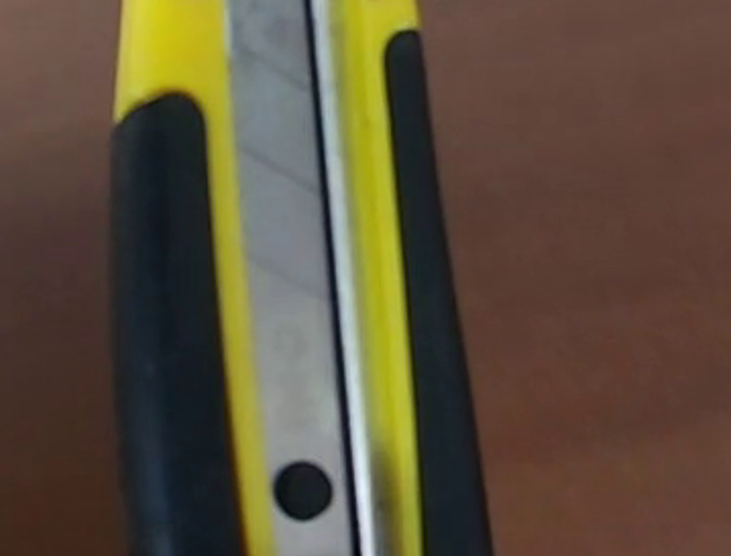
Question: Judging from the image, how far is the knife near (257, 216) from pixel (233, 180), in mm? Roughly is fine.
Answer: About 4 millimeters

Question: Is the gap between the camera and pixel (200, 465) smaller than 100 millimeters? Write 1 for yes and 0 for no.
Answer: 1

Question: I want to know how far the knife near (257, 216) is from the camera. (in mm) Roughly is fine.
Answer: About 75 millimeters

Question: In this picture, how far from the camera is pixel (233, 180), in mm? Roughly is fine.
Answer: About 72 millimeters

